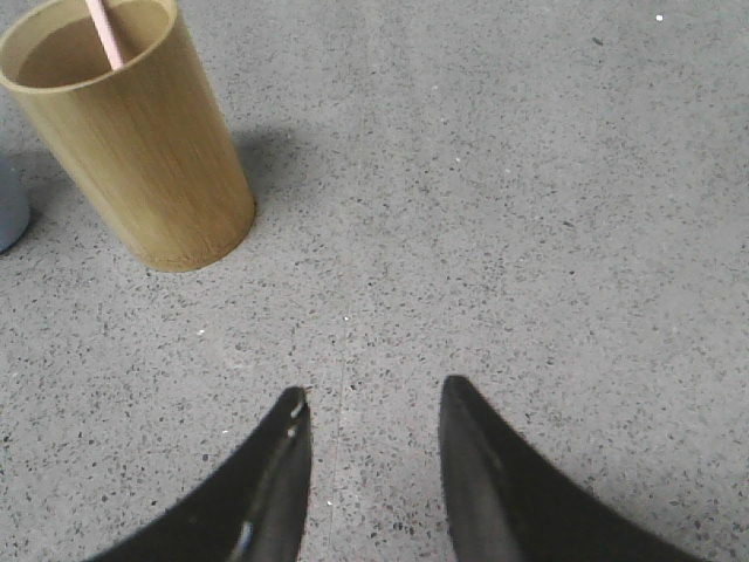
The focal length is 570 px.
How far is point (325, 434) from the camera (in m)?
0.27
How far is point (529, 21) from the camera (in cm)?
44.2
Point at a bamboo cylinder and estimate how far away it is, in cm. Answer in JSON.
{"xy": [135, 141], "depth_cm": 25.3}
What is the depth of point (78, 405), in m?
0.29
